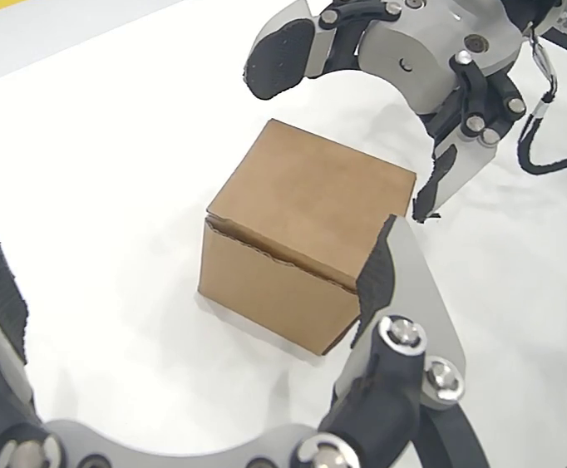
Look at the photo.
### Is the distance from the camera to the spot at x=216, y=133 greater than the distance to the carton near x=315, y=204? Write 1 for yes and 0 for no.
1

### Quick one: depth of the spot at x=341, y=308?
The depth is 19.8 cm.

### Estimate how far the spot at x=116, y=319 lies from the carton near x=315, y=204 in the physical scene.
roughly 13.6 cm

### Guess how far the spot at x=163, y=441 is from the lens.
Estimated at 20.3 cm.

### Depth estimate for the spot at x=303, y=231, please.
It's about 18.5 cm away.

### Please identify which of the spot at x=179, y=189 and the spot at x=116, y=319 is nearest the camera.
the spot at x=116, y=319

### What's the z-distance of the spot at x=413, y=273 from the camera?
Approximately 10.8 cm.

